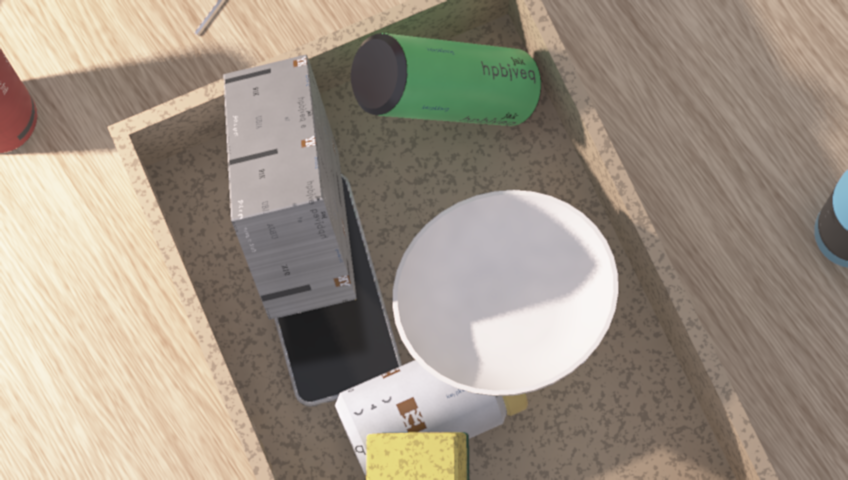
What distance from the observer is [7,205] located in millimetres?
1369

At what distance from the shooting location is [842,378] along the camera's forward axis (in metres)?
1.324

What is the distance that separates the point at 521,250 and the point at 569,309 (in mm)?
54

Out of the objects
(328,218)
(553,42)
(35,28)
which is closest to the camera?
(328,218)

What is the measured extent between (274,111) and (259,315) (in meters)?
0.154

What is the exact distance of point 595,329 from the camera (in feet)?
4.079

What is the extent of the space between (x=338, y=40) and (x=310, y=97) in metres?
0.064

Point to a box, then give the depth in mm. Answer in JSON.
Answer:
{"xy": [287, 188], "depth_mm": 1208}

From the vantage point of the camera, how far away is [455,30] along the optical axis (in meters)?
1.382

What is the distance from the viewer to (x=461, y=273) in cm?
129.4

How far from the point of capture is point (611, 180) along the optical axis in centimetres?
129.0

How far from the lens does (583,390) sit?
132.2 cm

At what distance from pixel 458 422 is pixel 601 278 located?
5.15 inches

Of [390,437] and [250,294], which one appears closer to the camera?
[390,437]

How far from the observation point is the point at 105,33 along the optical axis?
140.2 centimetres

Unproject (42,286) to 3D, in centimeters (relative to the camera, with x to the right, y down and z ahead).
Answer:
(-26.3, 3.2, 135.2)

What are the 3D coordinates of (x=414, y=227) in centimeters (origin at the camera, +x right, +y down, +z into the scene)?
(-0.7, -0.9, 135.5)

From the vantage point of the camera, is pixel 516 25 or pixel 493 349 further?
pixel 516 25

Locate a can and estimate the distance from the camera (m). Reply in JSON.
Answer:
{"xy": [444, 80], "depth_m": 1.270}
